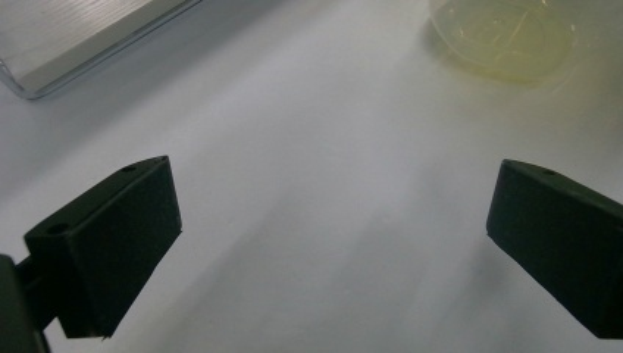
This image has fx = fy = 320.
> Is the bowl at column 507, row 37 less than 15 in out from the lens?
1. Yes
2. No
1
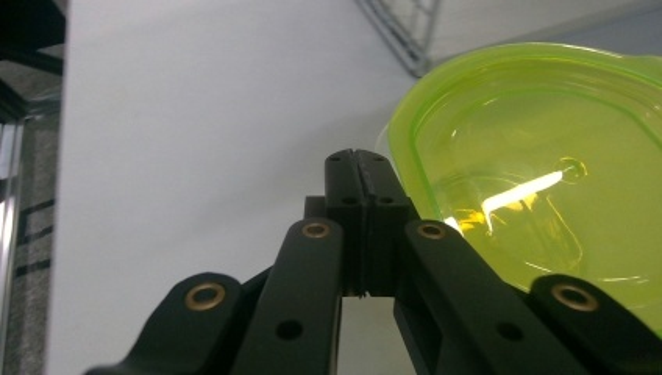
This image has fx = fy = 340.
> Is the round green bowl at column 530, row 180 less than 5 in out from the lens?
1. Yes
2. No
2
